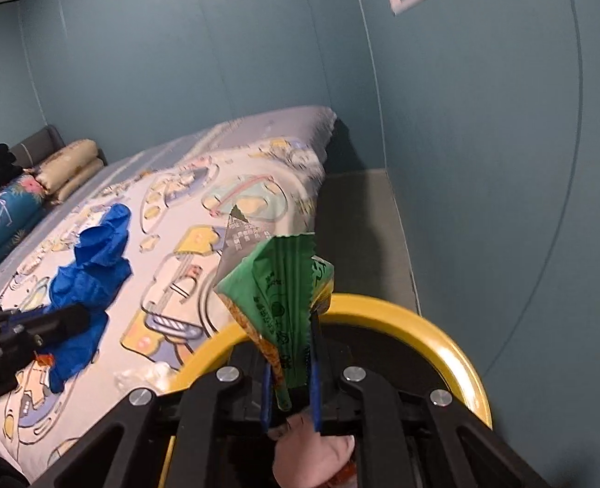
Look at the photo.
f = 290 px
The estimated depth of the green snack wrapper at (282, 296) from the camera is 0.3 ft.
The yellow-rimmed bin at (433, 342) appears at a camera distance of 0.7 ft.
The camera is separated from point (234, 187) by 1.9 ft.
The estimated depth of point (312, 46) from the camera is 4.2 ft.
